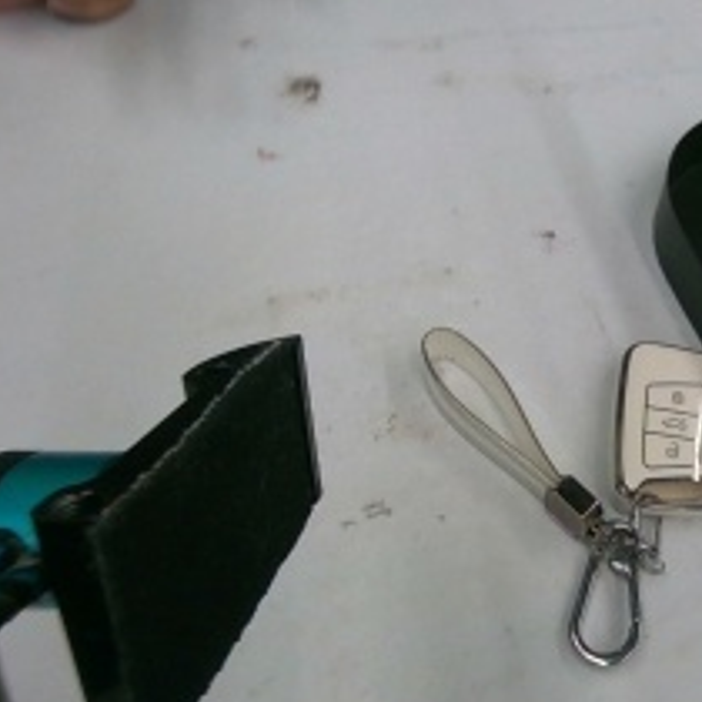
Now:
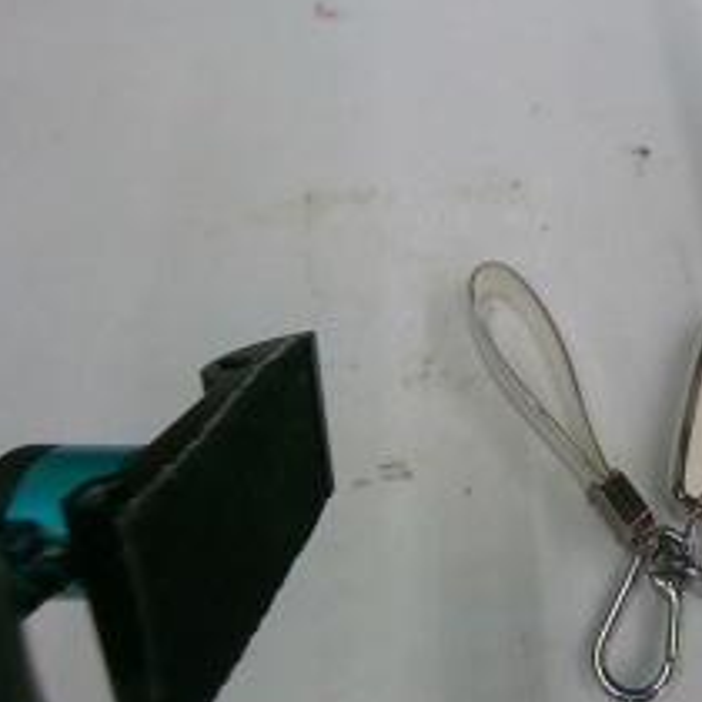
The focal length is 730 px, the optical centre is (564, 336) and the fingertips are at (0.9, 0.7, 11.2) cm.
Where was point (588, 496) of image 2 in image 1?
[546, 505]
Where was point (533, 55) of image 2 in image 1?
[447, 171]
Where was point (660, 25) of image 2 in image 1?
[547, 138]
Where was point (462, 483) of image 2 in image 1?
[436, 511]
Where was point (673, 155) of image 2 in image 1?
[574, 235]
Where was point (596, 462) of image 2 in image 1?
[549, 472]
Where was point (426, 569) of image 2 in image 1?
[414, 587]
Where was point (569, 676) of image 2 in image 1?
[552, 656]
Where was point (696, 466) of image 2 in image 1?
[631, 463]
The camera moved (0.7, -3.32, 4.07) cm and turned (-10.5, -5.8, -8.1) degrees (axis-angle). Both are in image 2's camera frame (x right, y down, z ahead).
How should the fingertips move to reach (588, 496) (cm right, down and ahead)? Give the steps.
Match in image 1: (546, 505)
Lens distortion: small
With the camera's turn undone = (546, 505) rotated by (10.5, 5.8, 8.1) degrees = (606, 370)
Disparity in y = 370 - 496 = -126 px
Pixels from centre = 370 - 336 = 34 px
Depth = (focal length · move down - pixels from centre · move ahead) / disparity = (730 · (-3.32) - 34 · 4.07) / (-126) = (-2423.6 - 138.38) / (-126) = -2561.98 / (-126) = 20.3 cm
Right of the camera = (x - centre x) · depth / focal length = (588 - 564) · 20.3 / 730 = 0.7 cm
Down from the camera = (y - centre y) · depth / focal length = (496 - 336) · 20.3 / 730 = 4.4 cm
From the fingertips = (right, down, depth) - fingertips = (0.7, 4.4, 20.3) - (0.9, 0.7, 11.2) = (-0.2, 3.7, 9.1) cm
Between the fingers? no
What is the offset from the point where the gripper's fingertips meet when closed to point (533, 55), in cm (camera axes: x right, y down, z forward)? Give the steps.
Match in image 1: (447, 171)
Lens distortion: small
With the camera's turn undone = (447, 171) rotated by (10.5, 5.8, 8.1) degrees = (552, 15)
Disparity in y = 15 - 55 = -40 px
Pixels from centre = 15 - 336 = -321 px
Depth = (focal length · move down - pixels from centre · move ahead) / disparity = (730 · (-3.32) - (-321) · 4.07) / (-40) = (-2423.6 - (-1306.47)) / (-40) = -1117.13 / (-40) = 27.9 cm
Right of the camera = (x - centre x) · depth / focal length = (533 - 564) · 27.9 / 730 = -1.2 cm
Down from the camera = (y - centre y) · depth / focal length = (55 - 336) · 27.9 / 730 = -10.7 cm
From the fingertips = (right, down, depth) - fingertips = (-1.2, -10.7, 27.9) - (0.9, 0.7, 11.2) = (-2.1, -11.4, 16.7) cm
Between the fingers? no
